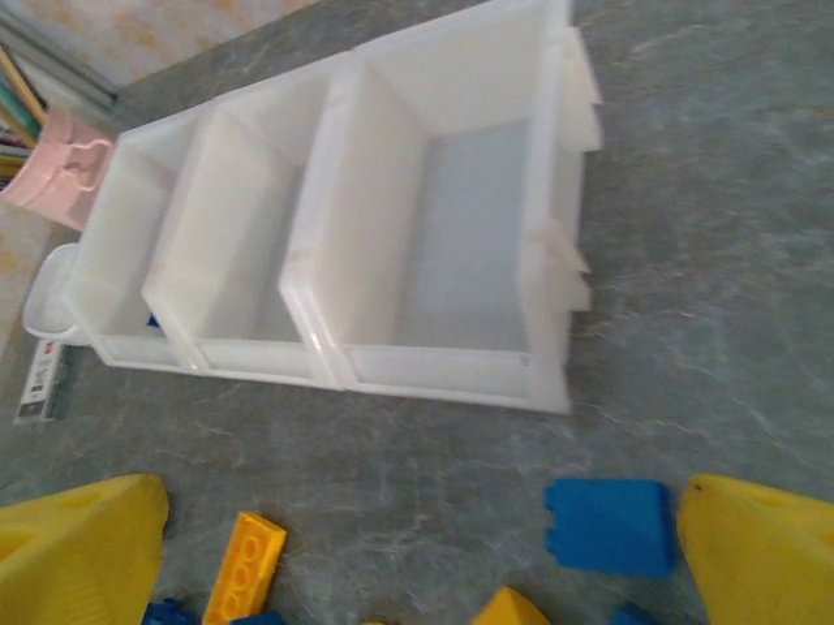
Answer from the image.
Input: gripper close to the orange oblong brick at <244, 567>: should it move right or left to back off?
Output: right
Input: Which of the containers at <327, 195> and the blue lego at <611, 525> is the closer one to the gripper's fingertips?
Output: blue lego
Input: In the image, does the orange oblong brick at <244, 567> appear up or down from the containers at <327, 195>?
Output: down
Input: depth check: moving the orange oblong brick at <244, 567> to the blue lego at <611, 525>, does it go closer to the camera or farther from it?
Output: closer
